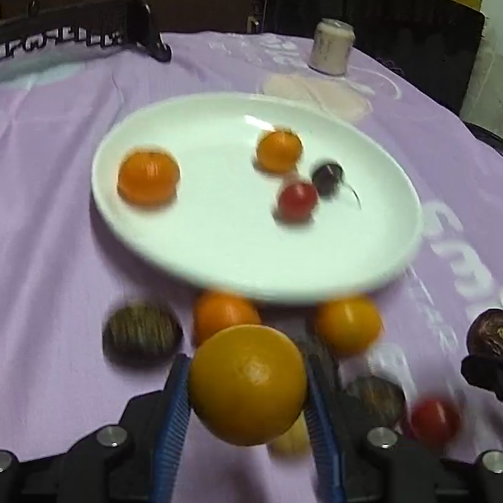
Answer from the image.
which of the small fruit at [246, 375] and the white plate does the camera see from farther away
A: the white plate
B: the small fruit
A

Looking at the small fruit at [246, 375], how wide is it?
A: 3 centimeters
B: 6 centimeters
A

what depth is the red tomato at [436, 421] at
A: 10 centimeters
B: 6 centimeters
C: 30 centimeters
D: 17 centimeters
D

